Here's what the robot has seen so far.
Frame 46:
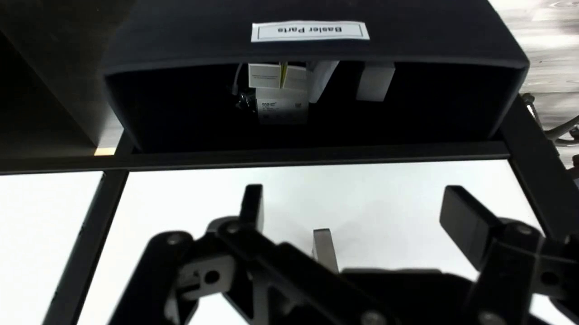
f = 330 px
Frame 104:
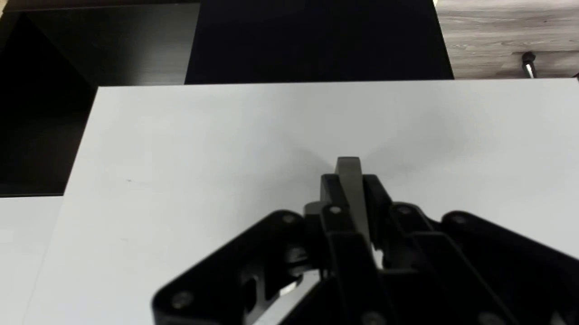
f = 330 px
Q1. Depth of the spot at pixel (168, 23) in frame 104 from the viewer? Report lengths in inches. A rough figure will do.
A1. 25 inches.

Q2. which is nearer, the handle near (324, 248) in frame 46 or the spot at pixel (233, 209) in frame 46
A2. The handle near (324, 248) in frame 46.

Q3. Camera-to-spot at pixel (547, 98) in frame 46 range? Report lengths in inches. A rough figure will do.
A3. 79 inches.

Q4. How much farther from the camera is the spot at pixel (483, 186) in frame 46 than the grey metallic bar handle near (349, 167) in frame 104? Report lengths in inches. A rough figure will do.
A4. 4 inches.

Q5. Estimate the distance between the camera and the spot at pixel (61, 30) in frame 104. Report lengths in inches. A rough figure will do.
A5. 25 inches.

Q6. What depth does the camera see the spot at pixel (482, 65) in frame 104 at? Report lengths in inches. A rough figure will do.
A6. 83 inches.

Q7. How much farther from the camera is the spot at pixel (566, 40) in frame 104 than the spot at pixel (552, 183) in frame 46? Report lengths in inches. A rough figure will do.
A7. 65 inches.

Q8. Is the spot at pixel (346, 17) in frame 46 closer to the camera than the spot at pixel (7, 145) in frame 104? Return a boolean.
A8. True

